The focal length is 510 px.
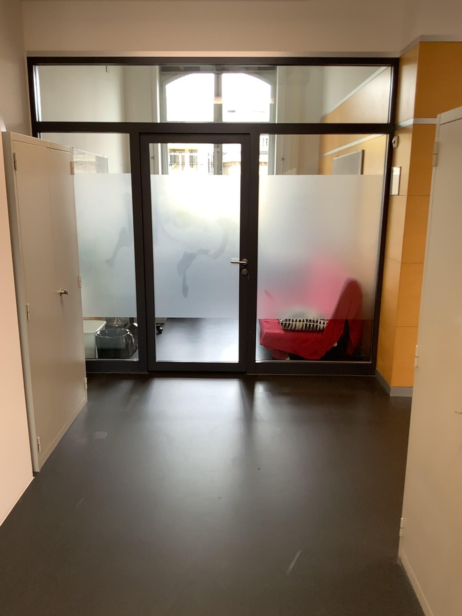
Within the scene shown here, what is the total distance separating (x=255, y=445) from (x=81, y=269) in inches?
86.8

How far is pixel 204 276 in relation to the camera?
4.45 m

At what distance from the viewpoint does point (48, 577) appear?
215cm

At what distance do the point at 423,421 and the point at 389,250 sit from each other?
98.7 inches

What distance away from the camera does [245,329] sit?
451cm

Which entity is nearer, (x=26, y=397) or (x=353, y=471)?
(x=26, y=397)

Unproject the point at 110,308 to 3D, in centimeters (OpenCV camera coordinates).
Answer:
(-106, 6, 452)

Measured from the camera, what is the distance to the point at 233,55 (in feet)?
13.3

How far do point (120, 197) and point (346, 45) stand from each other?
2200 millimetres

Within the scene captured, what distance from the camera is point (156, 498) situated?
8.92ft

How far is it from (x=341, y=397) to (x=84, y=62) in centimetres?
335

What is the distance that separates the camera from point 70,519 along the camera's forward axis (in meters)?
2.53

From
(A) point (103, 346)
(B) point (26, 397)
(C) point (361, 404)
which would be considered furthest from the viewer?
(A) point (103, 346)

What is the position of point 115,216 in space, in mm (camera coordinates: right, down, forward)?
(-977, -722, 4344)

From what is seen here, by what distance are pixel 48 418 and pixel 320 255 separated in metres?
2.53

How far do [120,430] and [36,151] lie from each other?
1.86m

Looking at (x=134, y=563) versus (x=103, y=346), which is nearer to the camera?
(x=134, y=563)

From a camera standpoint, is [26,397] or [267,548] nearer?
[267,548]

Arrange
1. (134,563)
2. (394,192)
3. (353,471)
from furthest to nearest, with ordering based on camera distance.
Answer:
(394,192) > (353,471) > (134,563)

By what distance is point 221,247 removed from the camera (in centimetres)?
440

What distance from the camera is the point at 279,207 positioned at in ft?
14.1

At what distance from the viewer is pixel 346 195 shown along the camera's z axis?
4.26m

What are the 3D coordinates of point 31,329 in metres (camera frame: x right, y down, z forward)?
(-1.10, 0.16, 2.81)
